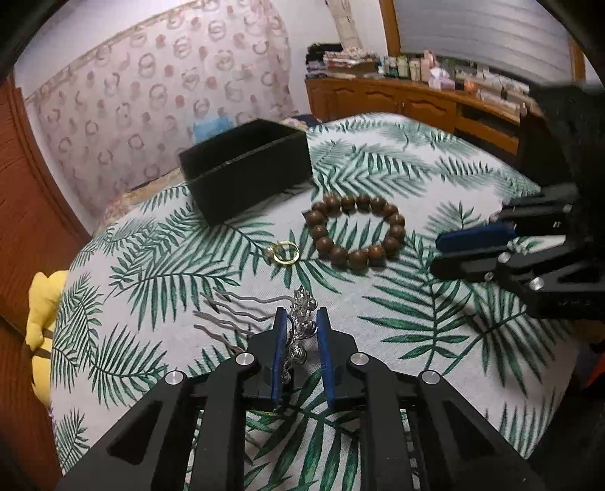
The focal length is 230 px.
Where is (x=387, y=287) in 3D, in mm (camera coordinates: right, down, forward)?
(57, 20, 150)

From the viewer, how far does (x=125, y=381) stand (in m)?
0.124

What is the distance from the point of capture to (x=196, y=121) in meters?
1.609

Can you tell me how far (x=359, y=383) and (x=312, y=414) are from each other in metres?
0.057

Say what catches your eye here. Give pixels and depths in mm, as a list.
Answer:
- silver wavy-pronged hair comb [299, 321]: 122 mm

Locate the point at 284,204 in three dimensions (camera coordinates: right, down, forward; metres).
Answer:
(-0.017, -0.053, 0.229)

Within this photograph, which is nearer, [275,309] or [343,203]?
[275,309]

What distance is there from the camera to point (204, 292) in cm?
17.3

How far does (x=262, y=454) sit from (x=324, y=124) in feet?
1.522

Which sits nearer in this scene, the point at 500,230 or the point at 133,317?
the point at 500,230

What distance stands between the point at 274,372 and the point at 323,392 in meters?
0.056

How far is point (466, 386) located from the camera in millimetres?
94

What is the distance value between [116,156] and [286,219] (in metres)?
2.116

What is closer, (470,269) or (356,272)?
(470,269)

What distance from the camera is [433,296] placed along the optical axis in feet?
0.451

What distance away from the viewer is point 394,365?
0.115m

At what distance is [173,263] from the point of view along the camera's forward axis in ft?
0.664

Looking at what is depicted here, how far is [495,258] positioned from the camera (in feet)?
0.316
